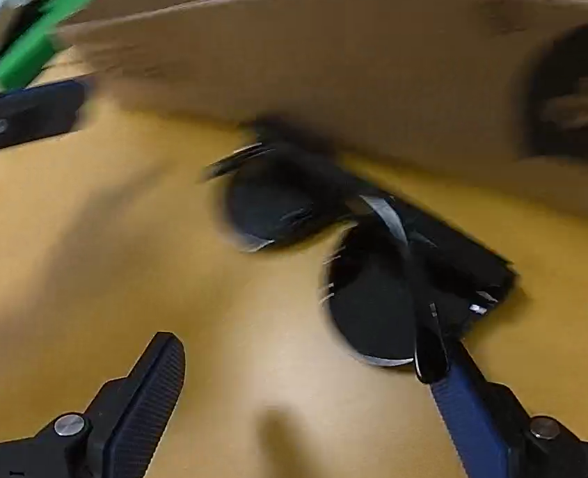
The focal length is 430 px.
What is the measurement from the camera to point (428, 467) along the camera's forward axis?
0.11 metres

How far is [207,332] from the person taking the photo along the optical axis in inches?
6.74

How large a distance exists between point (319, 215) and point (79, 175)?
0.734ft

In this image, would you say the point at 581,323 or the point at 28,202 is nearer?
the point at 581,323

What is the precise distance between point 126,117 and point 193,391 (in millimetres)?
252

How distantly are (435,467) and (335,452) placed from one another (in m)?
0.03

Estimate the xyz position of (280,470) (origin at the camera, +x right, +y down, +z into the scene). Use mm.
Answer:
(-5, 77, 127)

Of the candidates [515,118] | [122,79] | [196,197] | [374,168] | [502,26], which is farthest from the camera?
[122,79]

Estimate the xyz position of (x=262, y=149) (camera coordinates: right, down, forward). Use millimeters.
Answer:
(-15, -44, 204)

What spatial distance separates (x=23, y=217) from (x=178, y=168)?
0.18 metres

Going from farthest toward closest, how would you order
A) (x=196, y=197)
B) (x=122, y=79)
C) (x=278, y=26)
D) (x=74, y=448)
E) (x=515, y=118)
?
(x=122, y=79) > (x=196, y=197) > (x=278, y=26) > (x=515, y=118) > (x=74, y=448)

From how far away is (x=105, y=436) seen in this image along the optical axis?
7.3 centimetres

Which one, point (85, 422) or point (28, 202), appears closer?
point (85, 422)

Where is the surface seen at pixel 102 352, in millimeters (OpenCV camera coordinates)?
(-93, 56, 189)

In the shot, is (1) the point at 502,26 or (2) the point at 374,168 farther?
(2) the point at 374,168

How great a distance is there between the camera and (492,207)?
150 millimetres

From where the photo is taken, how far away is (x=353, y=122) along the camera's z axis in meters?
0.17

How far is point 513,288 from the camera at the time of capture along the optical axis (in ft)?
0.42

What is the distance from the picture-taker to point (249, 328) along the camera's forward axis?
0.16m

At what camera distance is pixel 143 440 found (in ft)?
0.28

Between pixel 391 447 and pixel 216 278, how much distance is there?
0.10 m

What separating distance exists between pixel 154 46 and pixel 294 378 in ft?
0.61

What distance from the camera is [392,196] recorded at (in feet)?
0.50
